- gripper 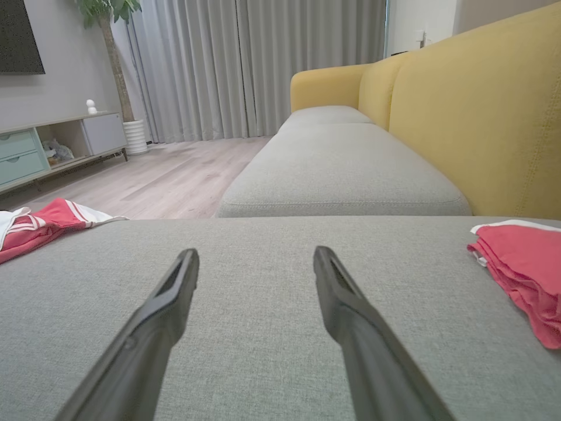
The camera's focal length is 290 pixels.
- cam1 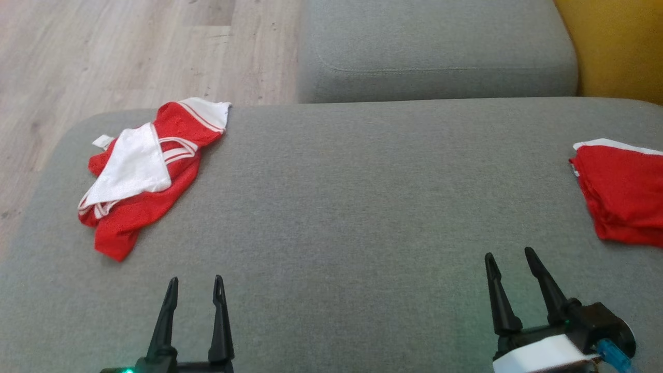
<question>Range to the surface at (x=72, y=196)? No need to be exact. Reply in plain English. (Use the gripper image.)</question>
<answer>The distance between the lens and the surface at (x=72, y=196) is 190cm.</answer>
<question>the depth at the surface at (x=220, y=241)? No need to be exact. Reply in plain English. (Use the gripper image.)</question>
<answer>The range from the camera to the surface at (x=220, y=241) is 38cm.</answer>
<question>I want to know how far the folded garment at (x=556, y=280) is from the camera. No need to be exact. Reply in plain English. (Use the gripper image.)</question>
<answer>The folded garment at (x=556, y=280) appears at a camera distance of 24cm.</answer>
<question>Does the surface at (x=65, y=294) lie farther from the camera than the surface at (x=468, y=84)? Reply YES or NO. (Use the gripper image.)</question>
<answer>NO</answer>
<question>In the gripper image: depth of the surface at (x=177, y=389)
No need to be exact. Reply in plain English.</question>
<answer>The surface at (x=177, y=389) sits 19cm from the camera.</answer>
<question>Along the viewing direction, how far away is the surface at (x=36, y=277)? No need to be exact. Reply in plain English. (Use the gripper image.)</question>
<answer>The surface at (x=36, y=277) sits 32cm from the camera.</answer>
